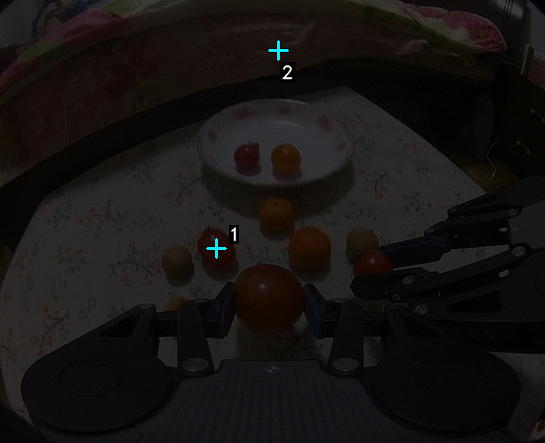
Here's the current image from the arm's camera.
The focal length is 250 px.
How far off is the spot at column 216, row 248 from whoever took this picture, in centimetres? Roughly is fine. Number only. 20
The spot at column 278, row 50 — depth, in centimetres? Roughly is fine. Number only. 33
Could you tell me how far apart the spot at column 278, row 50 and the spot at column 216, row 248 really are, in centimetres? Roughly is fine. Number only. 32
